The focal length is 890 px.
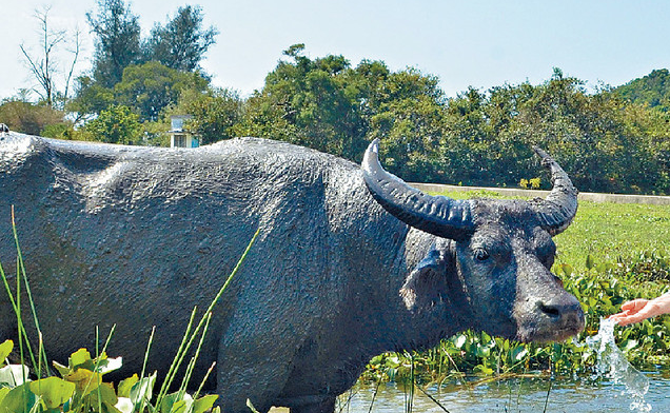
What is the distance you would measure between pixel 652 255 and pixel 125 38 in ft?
227

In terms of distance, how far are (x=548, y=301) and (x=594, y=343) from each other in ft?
8.80

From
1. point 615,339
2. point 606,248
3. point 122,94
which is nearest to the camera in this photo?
point 615,339

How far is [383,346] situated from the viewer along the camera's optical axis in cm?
371

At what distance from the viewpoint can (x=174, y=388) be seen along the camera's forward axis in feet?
12.5

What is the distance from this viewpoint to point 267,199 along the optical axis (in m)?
3.64

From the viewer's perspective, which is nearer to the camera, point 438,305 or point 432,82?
point 438,305

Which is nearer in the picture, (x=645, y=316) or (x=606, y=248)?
(x=645, y=316)

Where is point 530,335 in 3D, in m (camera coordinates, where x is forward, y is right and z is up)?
(3.18, 0.71, -0.47)

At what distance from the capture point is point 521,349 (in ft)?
18.2

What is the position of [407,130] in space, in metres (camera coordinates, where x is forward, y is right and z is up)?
(32.47, 2.65, 2.80)

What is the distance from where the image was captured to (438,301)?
355 centimetres

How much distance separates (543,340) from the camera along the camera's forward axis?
125 inches

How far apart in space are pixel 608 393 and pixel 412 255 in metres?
2.16

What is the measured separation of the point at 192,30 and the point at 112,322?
7480 cm

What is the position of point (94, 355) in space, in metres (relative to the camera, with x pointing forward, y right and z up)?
(3.69, -0.98, -0.61)

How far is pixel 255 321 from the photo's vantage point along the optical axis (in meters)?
3.41

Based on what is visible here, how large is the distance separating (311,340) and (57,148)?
1.32 m

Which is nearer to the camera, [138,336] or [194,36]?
[138,336]

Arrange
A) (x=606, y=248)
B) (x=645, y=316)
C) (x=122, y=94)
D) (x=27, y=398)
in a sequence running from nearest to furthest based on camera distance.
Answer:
1. (x=27, y=398)
2. (x=645, y=316)
3. (x=606, y=248)
4. (x=122, y=94)

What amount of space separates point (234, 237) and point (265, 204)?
19cm

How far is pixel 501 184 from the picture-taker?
30690 mm

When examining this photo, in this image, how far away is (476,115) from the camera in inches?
1286
